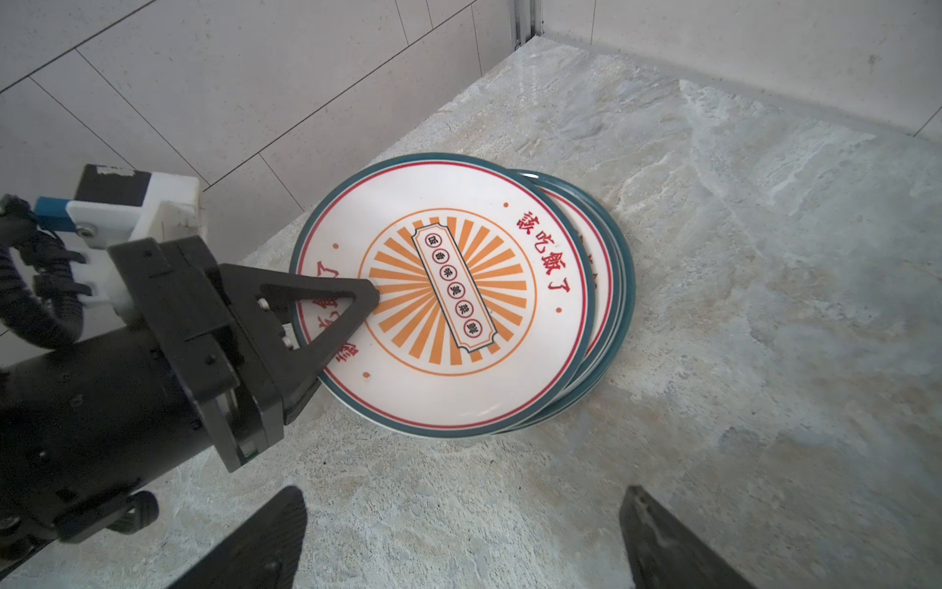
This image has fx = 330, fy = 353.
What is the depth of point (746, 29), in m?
0.298
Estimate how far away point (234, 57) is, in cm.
30.9
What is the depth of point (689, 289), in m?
0.225
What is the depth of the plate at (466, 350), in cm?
20.3
